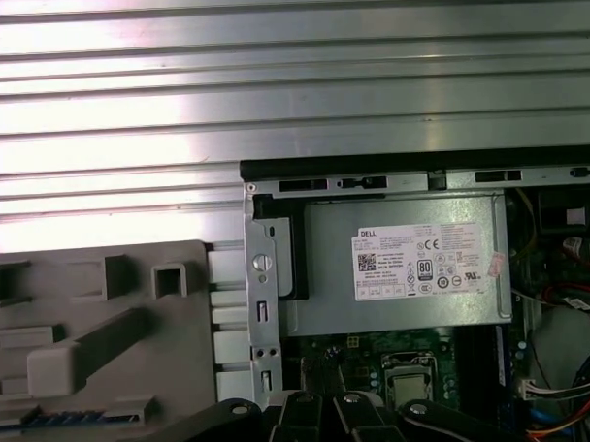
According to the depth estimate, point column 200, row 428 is 94 mm from the camera.
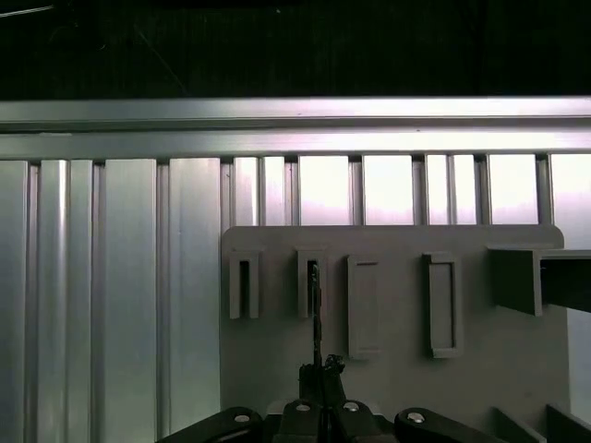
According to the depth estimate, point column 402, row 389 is 215 mm from the camera.
